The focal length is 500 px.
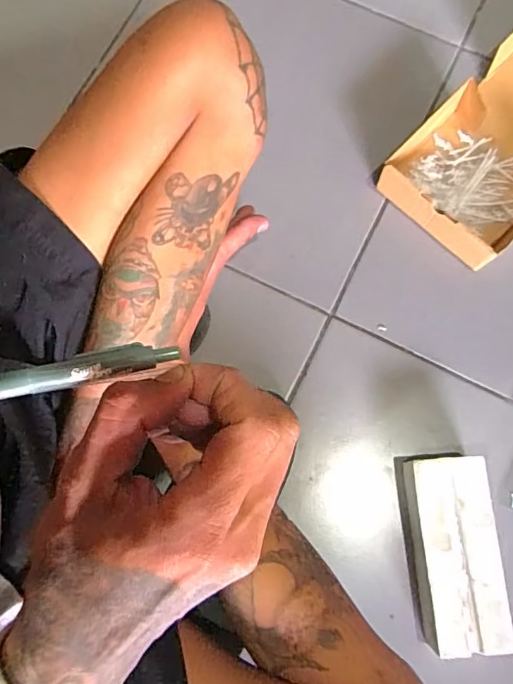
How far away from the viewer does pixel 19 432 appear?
40.8 cm

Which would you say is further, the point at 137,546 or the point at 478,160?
the point at 478,160

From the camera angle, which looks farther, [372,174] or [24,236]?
[372,174]

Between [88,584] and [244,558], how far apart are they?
0.06m

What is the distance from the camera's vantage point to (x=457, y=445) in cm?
52.4

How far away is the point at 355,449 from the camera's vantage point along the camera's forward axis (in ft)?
1.76

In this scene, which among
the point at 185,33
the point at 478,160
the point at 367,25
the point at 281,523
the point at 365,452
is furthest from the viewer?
the point at 367,25

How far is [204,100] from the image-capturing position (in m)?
0.41

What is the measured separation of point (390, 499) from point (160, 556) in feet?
1.34

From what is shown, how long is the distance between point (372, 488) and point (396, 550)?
0.07m

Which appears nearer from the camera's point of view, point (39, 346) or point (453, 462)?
point (39, 346)

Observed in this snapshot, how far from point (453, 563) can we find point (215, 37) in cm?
50.4

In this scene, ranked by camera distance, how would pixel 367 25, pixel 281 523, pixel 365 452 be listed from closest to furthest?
pixel 281 523 → pixel 365 452 → pixel 367 25

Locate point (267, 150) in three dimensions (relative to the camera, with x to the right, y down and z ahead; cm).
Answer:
(1.4, -24.1, 63.6)

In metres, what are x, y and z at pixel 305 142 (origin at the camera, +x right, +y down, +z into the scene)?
(0.062, -0.252, 0.636)

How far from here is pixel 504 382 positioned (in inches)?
21.48

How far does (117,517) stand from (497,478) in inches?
18.35

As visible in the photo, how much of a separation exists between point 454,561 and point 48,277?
452 mm

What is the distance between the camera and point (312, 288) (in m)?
0.58

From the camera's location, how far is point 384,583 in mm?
503

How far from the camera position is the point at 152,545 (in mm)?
165

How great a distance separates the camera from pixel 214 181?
43.4 cm

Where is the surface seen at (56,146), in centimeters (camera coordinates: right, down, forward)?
(-16.7, -16.3, 42.4)
